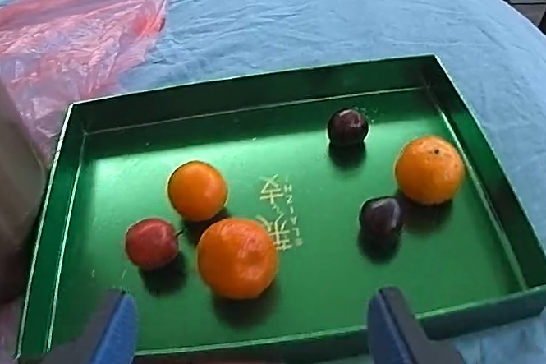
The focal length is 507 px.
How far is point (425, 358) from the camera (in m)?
0.085
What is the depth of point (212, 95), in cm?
39.5
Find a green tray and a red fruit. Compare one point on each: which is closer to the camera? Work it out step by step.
Green tray: pixel (529, 265), depth ≈ 26.3 cm
Red fruit: pixel (152, 242), depth ≈ 29.3 cm
Comparison: 26.3 < 29.3
Closer to the camera: green tray
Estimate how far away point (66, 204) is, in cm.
34.6
